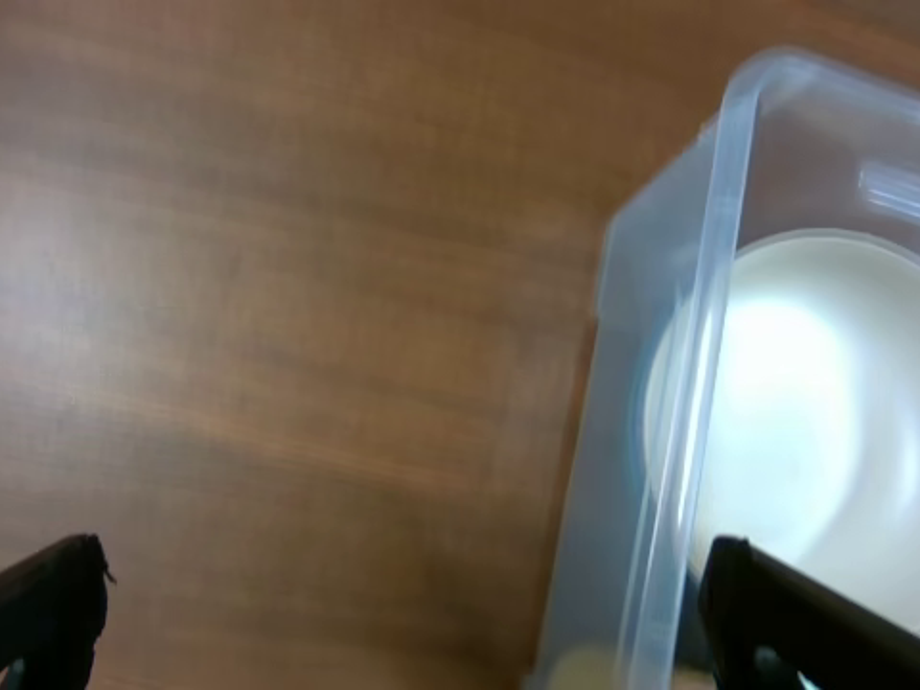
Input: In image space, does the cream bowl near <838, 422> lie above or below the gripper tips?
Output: Above.
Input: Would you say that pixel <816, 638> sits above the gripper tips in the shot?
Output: No.
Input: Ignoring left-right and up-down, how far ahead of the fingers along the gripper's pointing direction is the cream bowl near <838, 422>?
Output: Around 224 millimeters.
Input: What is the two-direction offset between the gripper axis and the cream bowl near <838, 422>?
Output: Right 244 millimeters / down 120 millimeters.
